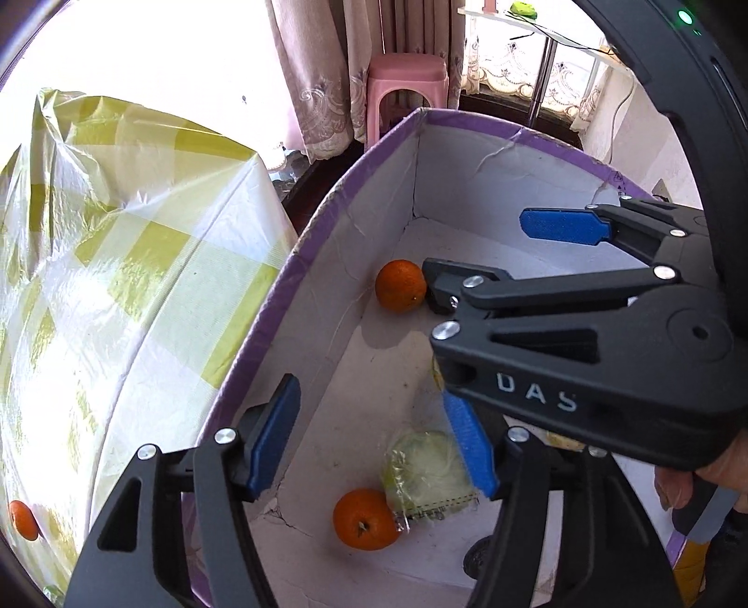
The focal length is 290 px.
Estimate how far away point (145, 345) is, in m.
0.108
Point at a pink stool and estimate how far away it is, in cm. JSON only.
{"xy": [406, 68], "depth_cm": 70.8}
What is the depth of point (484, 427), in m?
0.077
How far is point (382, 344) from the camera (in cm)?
21.5
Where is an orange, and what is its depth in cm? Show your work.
Location: (401, 293)
Endpoints: (391, 261), (408, 311)
Size in pixels = √((408 − 391)² + (311 − 261)²) = 53 px
True size ≈ 3.8 cm
Depth = focal length × true size ÷ size in pixels = 290 × 3.8 ÷ 53 = 20.8 cm
